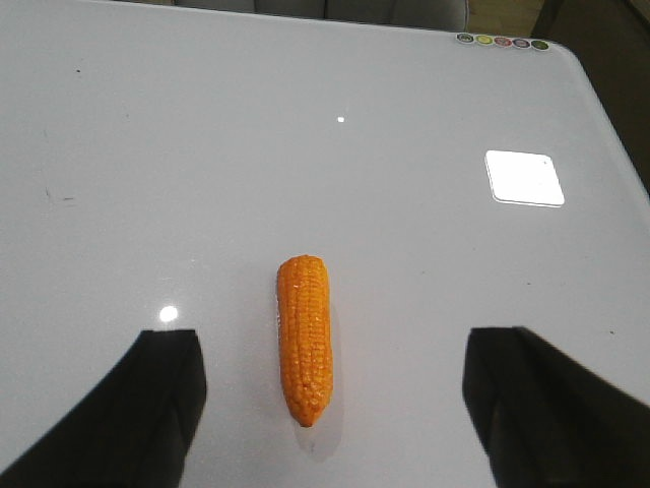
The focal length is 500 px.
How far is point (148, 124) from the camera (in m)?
0.57
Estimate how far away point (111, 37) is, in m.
0.69
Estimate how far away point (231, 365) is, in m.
0.40
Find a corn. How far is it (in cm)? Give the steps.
Location: (303, 287)
Edges: (302, 256), (309, 426)
Size in pixels = sqrt((309 - 302)^2 + (426 - 256)^2) = 170 px
True size ≈ 13.1 cm
Depth = focal length * true size / size in pixels = 500 * 13.1 / 170 = 38.5 cm
